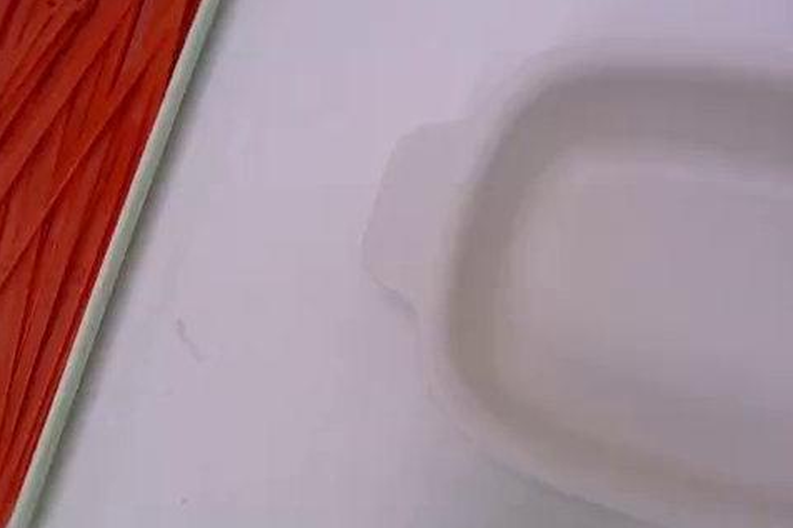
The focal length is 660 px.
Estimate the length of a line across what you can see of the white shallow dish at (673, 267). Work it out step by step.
Physical span: about 14.8 cm
Edges: (660, 54), (660, 523)
Apparent span = 523 - 54 = 469 px
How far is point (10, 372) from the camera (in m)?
0.256
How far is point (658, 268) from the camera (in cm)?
23.4
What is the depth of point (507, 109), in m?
0.212
